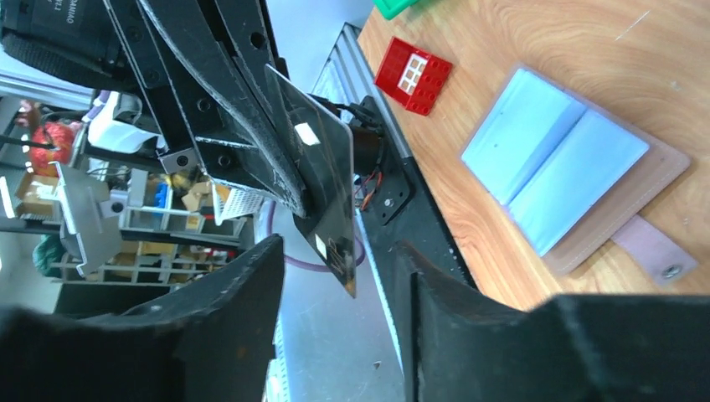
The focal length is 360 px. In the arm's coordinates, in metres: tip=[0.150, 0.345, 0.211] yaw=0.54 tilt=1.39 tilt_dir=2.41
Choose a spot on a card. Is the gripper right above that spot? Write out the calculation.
Card: pixel (322, 171)
Where the gripper would land: (337, 242)
Gap right in the image ≈ 0.019 m (as if seen from straight overhead; perspective puts the point's pixel left of the landing spot)
Gap up in the image ≈ 0.021 m
Image right, in the arm's axes = (cos(yaw), sin(yaw)) = (cos(0.54), sin(0.54)) = (0.858, 0.514)
Image up, in the arm's axes = (-sin(yaw), cos(yaw)) = (-0.514, 0.858)
Move = gap right · image right + gap up · image up = 0.019 · (0.858, 0.514) + 0.021 · (-0.514, 0.858) = (0.006, 0.028) m
New position = tip + move = (0.150, 0.345) + (0.006, 0.028) = (0.156, 0.373) m
Length of the move = √(0.006² + 0.028²) = 0.029 m
Lined up (within 0.02 m)? 0.029 ≥ 0.02, so no
